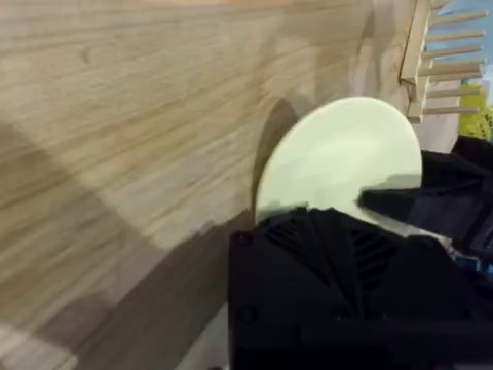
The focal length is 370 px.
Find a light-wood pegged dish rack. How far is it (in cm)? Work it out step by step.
Location: (424, 71)
Endpoints: (404, 57), (483, 69)
Span in pixels = √((483 − 404)² + (69 − 57)²) = 80 px
Physical span ≈ 8.3 cm
Distance from the camera = focal length × physical span ÷ span in pixels = 370 × 8.3 ÷ 80 = 38.4 cm
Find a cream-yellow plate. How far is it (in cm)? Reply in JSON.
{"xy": [347, 152], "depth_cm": 19.9}
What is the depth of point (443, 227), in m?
0.235
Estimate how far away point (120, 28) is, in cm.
11.9
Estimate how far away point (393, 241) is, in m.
0.164
